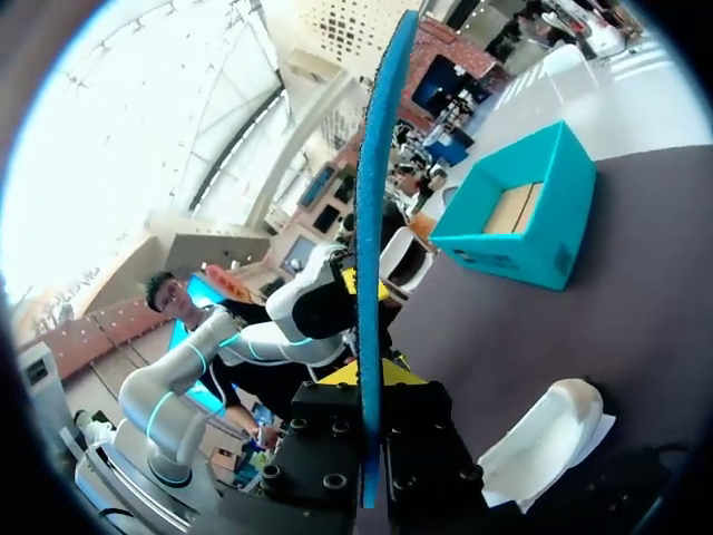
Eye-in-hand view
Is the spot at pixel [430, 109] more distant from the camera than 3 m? yes
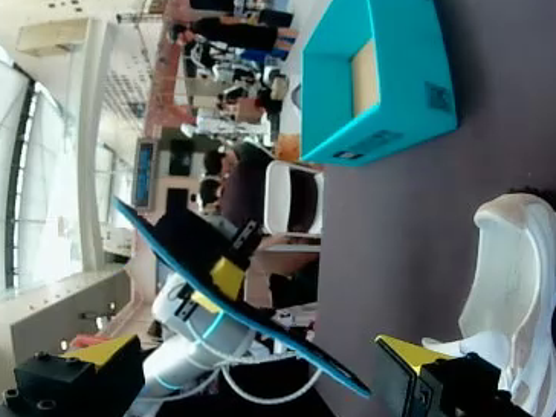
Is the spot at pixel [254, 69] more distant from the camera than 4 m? yes
